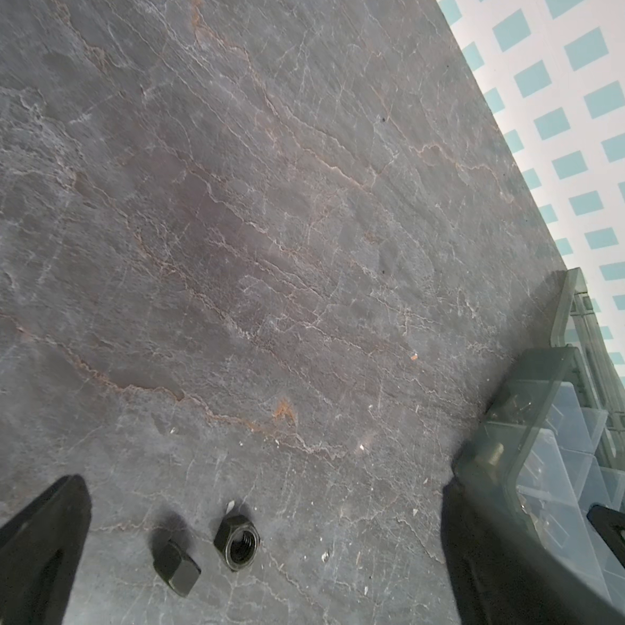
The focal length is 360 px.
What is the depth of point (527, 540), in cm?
7.0
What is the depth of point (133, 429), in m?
0.176
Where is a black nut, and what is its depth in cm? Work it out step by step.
Location: (238, 539)
Edge pixels: (223, 519), (251, 561)
Size in pixels = √((251 - 223)² + (561 - 519)²) = 50 px
True size ≈ 2.5 cm
Distance from the camera = focal length · true size / size in pixels = 360 · 2.5 / 50 = 18.0 cm
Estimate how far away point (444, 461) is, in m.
0.307
